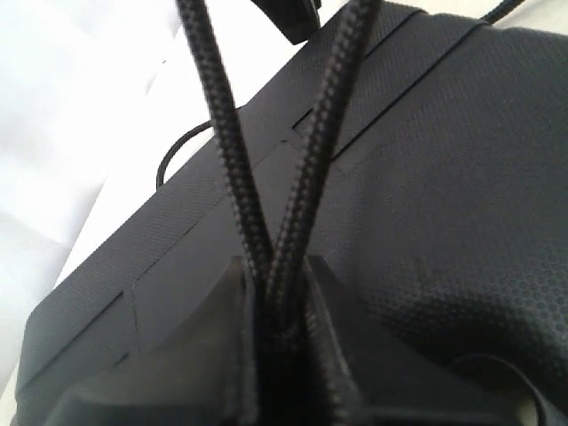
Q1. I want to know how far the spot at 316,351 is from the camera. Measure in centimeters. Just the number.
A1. 8.4

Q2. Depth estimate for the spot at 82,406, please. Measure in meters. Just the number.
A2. 0.052

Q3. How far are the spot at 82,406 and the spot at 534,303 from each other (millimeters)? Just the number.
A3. 87

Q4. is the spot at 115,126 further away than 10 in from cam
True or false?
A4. True.

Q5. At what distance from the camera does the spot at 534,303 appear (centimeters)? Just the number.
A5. 9.3

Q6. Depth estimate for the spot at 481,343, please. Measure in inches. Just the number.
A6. 3.8

